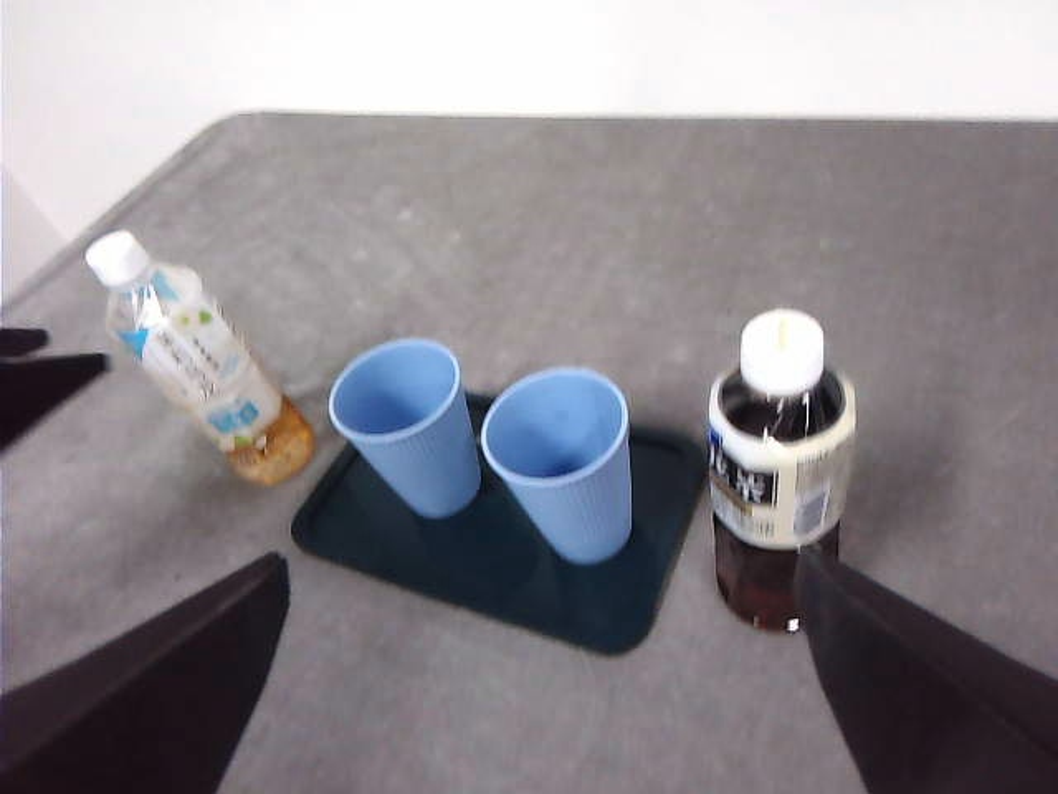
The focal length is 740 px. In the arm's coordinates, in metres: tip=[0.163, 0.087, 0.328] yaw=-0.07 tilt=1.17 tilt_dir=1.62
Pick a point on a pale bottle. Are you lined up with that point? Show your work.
Pale bottle: pixel (200, 364)
Going straight down, the gripper lands: below the image
Gap right in the image ≈ -0.265 m
Gap up in the image ≈ 0.282 m
Image right, in the arm's axes = (cos(yaw), sin(yaw)) = (cos(-0.07), sin(-0.07)) = (0.998, -0.070)
Image up, in the arm's axes = (-sin(yaw), cos(yaw)) = (0.070, 0.998)
Move = gap right × image right + gap up × image up = -0.265 × (0.998, -0.070) + 0.282 × (0.070, 0.998) = (-0.245, 0.300) m
Target = tip + move = (0.163, 0.087) + (-0.245, 0.300) = (-0.082, 0.387) m
Length of the move = √((-0.245)² + 0.300²) = 0.387 m
Lined up (within 0.02 m)? 0.387 ≥ 0.02, so no
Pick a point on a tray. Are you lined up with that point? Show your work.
Tray: pixel (496, 554)
Going straight down, the gripper lands: below the image
Gap right in the image ≈ -0.108 m
Gap up in the image ≈ 0.202 m
Image right, in the arm's axes = (cos(yaw), sin(yaw)) = (cos(-0.07), sin(-0.07)) = (0.998, -0.070)
Image up, in the arm's axes = (-sin(yaw), cos(yaw)) = (0.070, 0.998)
Move = gap right × image right + gap up × image up = -0.108 × (0.998, -0.070) + 0.202 × (0.070, 0.998) = (-0.094, 0.209) m
Target = tip + move = (0.163, 0.087) + (-0.094, 0.209) = (0.069, 0.296) m
Length of the move = √((-0.094)² + 0.209²) = 0.229 m
Lined up (within 0.02 m)? 0.229 ≥ 0.02, so no
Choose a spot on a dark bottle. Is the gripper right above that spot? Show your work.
Dark bottle: pixel (776, 463)
Going straight down, the gripper lands: below the image
Gap right in the image ≈ 0.058 m
Gap up in the image ≈ 0.127 m
Image right, in the arm's axes = (cos(yaw), sin(yaw)) = (cos(-0.07), sin(-0.07)) = (0.998, -0.070)
Image up, in the arm's axes = (-sin(yaw), cos(yaw)) = (0.070, 0.998)
Move = gap right × image right + gap up × image up = 0.058 × (0.998, -0.070) + 0.127 × (0.070, 0.998) = (0.067, 0.123) m
Target = tip + move = (0.163, 0.087) + (0.067, 0.123) = (0.230, 0.210) m
Length of the move = √(0.067² + 0.123²) = 0.140 m
Lined up (within 0.02 m)? 0.140 ≥ 0.02, so no
